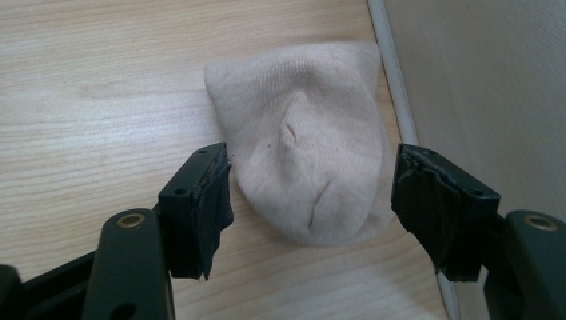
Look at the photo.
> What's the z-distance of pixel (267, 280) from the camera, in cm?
approximately 14.5 centimeters
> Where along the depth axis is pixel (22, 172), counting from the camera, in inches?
approximately 5.1 inches
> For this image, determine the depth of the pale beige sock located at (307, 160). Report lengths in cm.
approximately 12.3 centimeters
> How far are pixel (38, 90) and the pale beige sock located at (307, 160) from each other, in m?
approximately 0.128 meters
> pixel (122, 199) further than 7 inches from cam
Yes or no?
no
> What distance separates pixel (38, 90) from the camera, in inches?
approximately 5.2 inches
